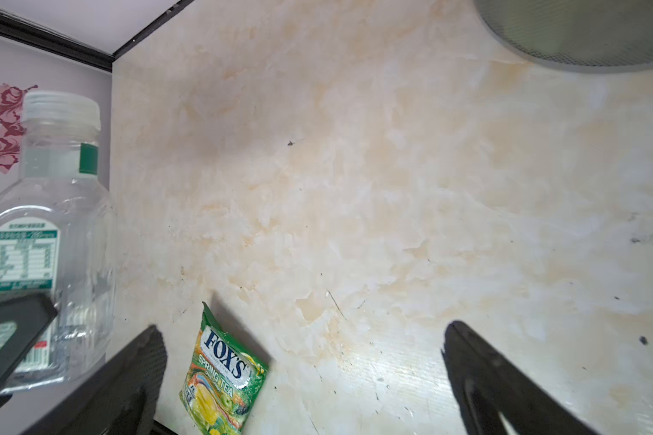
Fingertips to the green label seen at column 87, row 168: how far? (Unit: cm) 17.8
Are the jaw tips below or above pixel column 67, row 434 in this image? above
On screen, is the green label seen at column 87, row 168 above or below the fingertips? above
